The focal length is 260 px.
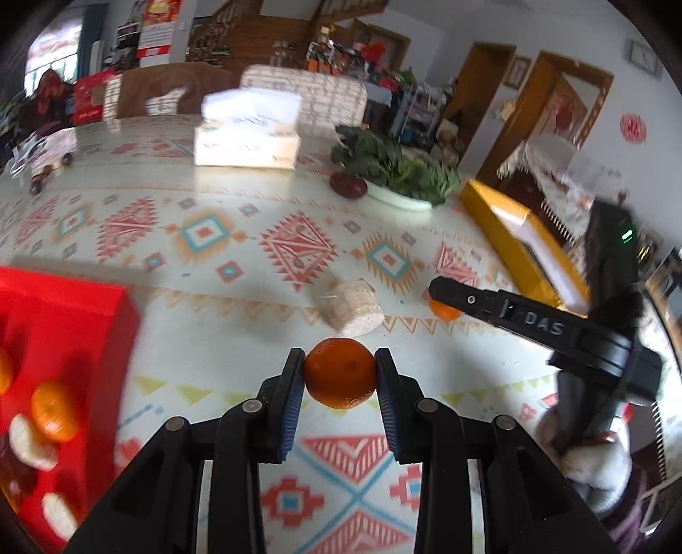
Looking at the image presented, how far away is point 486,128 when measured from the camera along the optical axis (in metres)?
2.237

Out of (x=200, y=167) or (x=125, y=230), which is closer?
(x=125, y=230)

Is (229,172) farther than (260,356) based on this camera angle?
Yes

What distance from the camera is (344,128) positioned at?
1.240 ft

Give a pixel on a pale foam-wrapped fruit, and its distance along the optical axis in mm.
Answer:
[352, 308], 173 mm

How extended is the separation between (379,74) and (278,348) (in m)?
2.921

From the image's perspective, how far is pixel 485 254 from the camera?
0.349 metres

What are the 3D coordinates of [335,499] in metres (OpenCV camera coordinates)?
(-0.003, 0.122, 0.115)

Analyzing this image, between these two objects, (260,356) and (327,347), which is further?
(260,356)

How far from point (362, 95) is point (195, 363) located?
88.8cm

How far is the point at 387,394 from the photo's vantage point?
89 mm

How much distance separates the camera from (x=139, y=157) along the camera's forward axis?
11.00 inches

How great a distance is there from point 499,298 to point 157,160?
17.15 inches

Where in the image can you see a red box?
(64,341)

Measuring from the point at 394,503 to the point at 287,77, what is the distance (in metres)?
0.934

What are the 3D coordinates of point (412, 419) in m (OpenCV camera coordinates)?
(0.023, 0.043, 0.075)

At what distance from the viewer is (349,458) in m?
0.134

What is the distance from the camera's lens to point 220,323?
0.554ft

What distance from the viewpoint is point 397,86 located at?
2.143m
